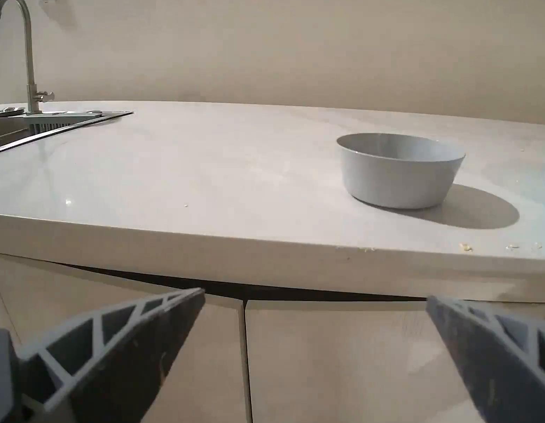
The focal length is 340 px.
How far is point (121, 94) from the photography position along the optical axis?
1208 mm

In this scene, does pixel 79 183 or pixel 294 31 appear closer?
pixel 79 183

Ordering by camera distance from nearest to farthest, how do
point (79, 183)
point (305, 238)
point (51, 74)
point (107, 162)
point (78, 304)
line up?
point (305, 238), point (78, 304), point (79, 183), point (107, 162), point (51, 74)

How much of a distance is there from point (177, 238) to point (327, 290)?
0.113 metres

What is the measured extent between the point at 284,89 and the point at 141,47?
50.9cm

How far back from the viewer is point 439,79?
1029 mm

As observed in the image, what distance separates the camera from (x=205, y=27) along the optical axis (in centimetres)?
107.5

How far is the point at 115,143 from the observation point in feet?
1.688

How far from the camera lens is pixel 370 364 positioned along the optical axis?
247 mm

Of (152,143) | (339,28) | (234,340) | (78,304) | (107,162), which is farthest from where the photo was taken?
(339,28)

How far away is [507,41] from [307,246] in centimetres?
117.2

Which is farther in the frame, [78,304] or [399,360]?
[78,304]

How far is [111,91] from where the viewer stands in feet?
3.958

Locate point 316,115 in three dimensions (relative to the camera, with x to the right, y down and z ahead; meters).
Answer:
(0.103, -0.233, 0.815)

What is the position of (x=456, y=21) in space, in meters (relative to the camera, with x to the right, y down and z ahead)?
(0.571, -0.602, 0.949)

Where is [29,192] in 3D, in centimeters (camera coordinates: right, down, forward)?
(-23.7, -1.8, 32.3)

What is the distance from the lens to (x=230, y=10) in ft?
3.417

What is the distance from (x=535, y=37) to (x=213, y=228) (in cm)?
126.0

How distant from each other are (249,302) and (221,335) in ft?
0.124

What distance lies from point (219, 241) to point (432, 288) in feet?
0.498

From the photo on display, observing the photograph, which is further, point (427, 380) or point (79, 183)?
point (79, 183)

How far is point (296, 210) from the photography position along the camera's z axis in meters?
0.283

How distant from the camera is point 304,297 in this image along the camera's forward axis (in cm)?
24.5
